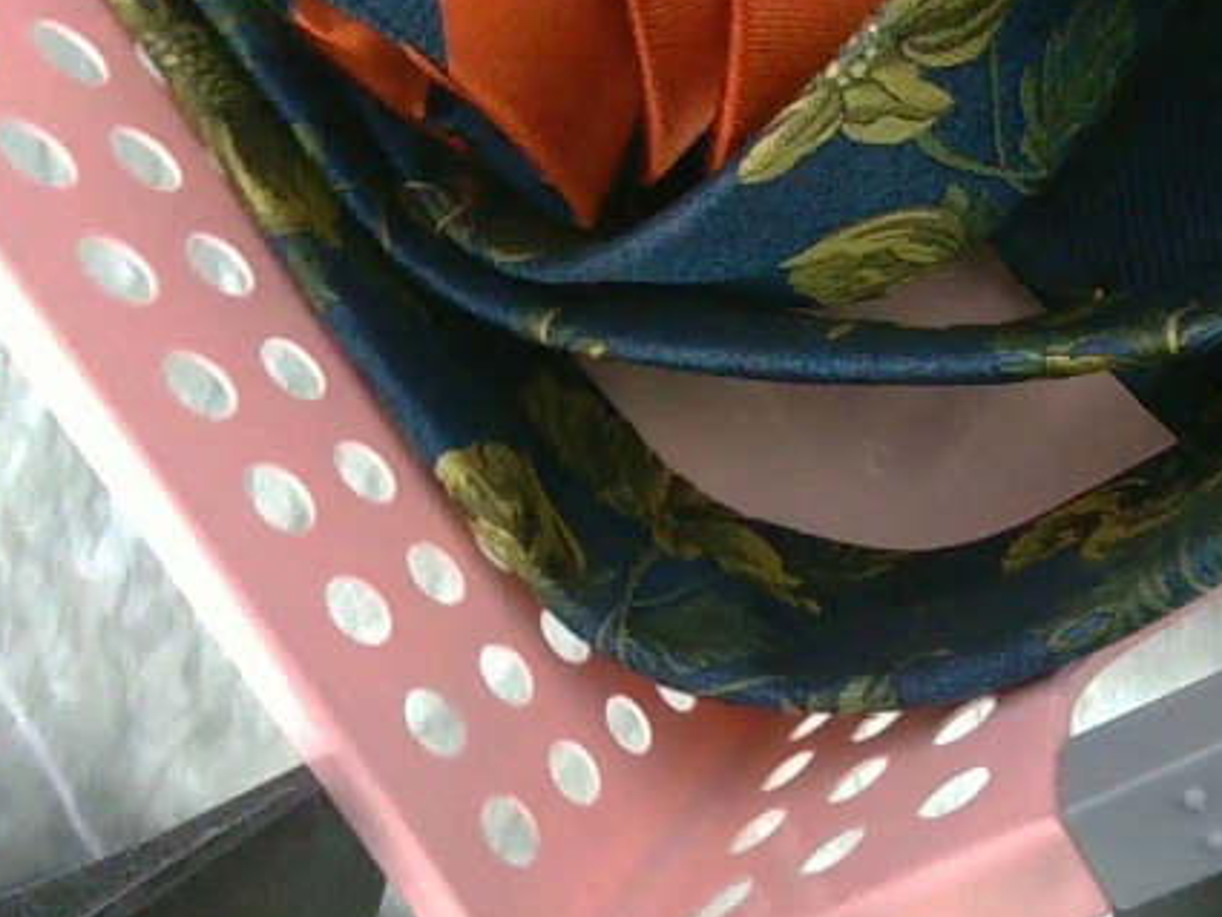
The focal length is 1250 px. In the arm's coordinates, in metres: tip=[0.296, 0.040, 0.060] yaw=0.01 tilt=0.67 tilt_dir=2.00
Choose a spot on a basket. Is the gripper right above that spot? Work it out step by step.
Basket: pixel (691, 872)
Going straight down, the gripper lands at: (745, 780)
Offset right in the image ≈ -0.001 m
Offset up in the image ≈ -0.006 m
Image right, in the arm's axes = (cos(yaw), sin(yaw)) = (cos(0.01), sin(0.01)) = (1.000, 0.010)
Image up, in the arm's axes = (-sin(yaw), cos(yaw)) = (-0.010, 1.000)
Move = offset right * image right + offset up * image up = -0.001 * (1.000, 0.010) + (-0.006) * (-0.010, 1.000) = (-0.001, -0.006) m
Goal = tip + move = (0.296, 0.040) + (-0.001, -0.006) = (0.295, 0.034) m
Distance to move = sqrt((-0.001)^2 + (-0.006)^2) = 0.006 m
Lined up (within 0.02 m)? 0.006 < 0.02, so yes
